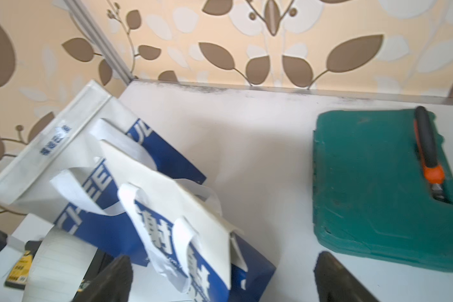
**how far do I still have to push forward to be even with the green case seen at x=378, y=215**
17.2 cm

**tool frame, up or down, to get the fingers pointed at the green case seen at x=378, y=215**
down

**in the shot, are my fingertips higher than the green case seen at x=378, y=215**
no

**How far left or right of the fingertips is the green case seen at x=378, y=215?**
right: 22.6 cm

